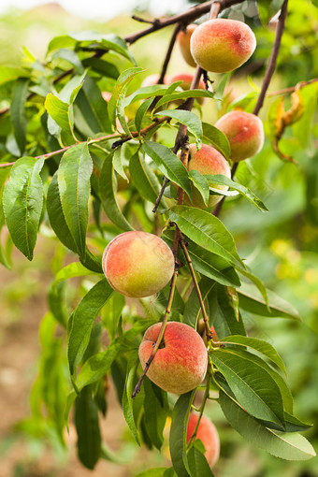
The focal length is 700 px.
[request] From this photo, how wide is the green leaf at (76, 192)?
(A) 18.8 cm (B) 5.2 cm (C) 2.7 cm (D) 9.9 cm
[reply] (C)
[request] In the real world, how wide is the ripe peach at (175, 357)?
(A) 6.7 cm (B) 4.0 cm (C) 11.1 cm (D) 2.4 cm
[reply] (A)
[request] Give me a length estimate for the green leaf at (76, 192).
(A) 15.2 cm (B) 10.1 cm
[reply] (B)
